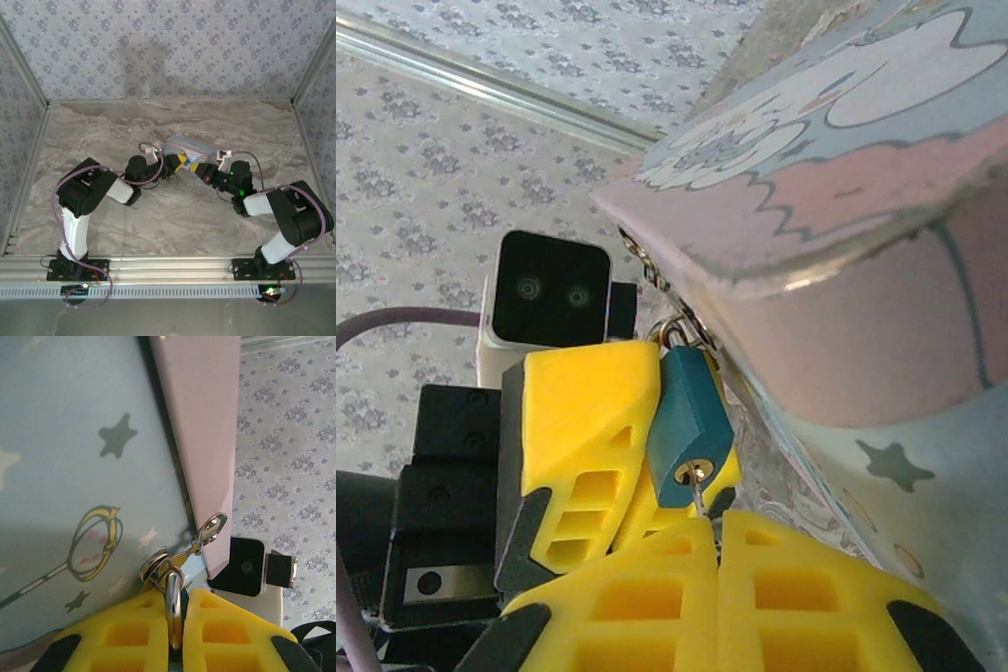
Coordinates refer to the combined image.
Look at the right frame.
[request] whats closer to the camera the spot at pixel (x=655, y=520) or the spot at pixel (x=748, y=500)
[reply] The nearer one is the spot at pixel (x=655, y=520).
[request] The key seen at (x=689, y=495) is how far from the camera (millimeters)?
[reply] Approximately 118 mm.
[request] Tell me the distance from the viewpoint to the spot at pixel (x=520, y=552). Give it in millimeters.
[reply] That's 129 mm.
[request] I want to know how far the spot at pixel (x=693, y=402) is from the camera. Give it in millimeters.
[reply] Somewhere near 109 mm.
